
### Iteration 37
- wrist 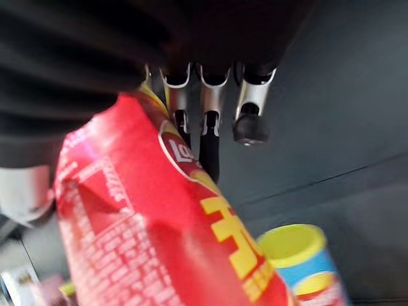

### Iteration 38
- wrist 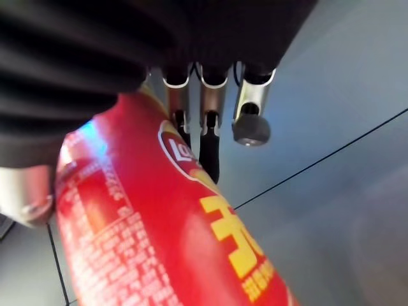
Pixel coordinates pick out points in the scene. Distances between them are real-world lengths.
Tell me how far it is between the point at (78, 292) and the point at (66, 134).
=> 51 mm
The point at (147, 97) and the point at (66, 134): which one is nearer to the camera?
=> the point at (66, 134)
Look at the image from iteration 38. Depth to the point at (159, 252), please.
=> 61 mm
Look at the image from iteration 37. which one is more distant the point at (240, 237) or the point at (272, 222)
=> the point at (272, 222)
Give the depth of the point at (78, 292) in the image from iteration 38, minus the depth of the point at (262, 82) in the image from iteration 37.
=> -32 mm
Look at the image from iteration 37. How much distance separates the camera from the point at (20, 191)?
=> 67 mm
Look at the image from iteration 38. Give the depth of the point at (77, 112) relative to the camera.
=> 53 mm
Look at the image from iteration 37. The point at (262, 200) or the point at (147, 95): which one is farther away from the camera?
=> the point at (262, 200)
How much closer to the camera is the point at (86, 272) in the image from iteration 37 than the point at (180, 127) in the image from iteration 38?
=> 59 mm
